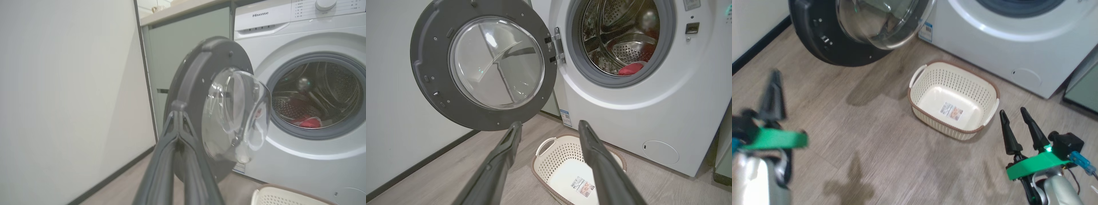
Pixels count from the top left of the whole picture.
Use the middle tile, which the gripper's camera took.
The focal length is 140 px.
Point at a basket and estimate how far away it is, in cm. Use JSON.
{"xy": [566, 168], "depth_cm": 62.8}
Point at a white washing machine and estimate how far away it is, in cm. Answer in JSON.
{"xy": [651, 114], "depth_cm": 44.2}
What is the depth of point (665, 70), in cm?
37.0
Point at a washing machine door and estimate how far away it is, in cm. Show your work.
Location: (483, 65)
Opposite edges: (411, 65), (556, 65)
Size in the image = 556 − 411 = 145 px
Physical size ≈ 46.7 cm
Depth = focal length × physical size ÷ size in the image = 140 × 46.7 ÷ 145 = 45.1 cm
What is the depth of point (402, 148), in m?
0.856
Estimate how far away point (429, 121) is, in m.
0.928
